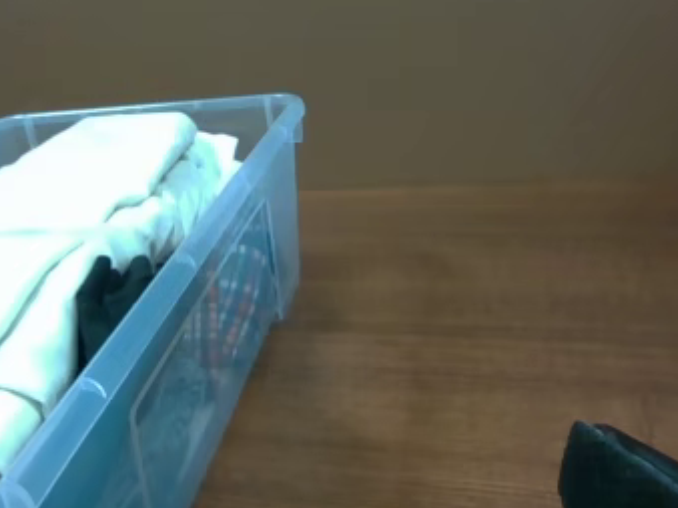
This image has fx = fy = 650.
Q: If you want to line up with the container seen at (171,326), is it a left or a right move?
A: left
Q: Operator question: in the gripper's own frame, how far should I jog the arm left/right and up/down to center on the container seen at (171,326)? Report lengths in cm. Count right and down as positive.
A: (-3.7, 7.5)
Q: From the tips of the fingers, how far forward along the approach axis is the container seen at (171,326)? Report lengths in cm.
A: 14.1
